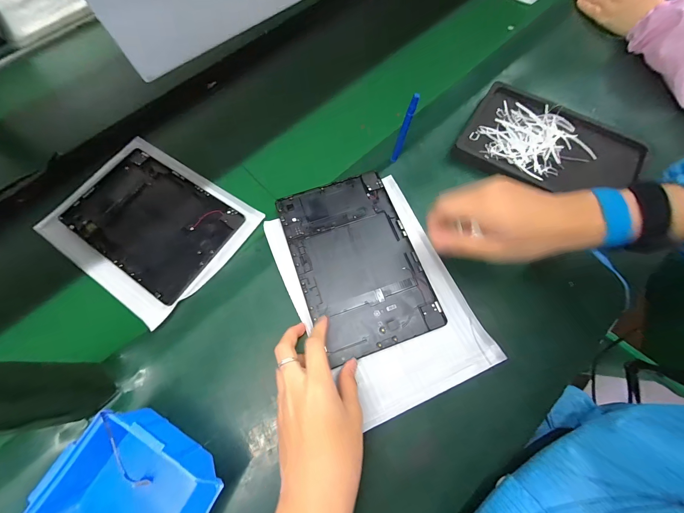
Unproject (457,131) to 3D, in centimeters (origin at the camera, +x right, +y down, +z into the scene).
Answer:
(17.6, -18.9, 43.8)

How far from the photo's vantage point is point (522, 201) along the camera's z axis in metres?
0.293

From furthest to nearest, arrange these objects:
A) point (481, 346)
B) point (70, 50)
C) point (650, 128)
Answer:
point (70, 50) → point (650, 128) → point (481, 346)

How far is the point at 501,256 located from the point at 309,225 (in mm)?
237

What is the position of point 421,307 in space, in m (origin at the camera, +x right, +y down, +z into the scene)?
(0.099, 0.063, 0.360)

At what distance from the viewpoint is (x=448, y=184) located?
458 millimetres

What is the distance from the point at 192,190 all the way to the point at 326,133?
9.02 inches

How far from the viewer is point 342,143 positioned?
46.2 centimetres

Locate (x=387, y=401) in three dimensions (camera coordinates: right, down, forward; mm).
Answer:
(51, 161, 320)

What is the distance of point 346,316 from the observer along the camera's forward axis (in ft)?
1.180

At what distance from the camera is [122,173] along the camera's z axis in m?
0.454

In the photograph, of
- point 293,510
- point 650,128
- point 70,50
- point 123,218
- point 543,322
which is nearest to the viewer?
point 293,510

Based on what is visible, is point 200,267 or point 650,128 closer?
point 200,267

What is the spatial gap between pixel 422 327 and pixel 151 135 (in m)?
0.553

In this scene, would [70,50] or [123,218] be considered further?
[70,50]

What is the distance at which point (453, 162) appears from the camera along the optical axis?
0.441 meters

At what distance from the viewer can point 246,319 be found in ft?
1.200

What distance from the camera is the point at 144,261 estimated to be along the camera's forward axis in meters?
0.396

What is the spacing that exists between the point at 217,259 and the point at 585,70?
2.489ft

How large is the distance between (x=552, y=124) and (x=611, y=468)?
1.409ft

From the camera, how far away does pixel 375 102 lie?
483mm

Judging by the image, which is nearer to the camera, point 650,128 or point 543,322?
point 543,322

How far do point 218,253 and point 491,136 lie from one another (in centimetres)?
43.0
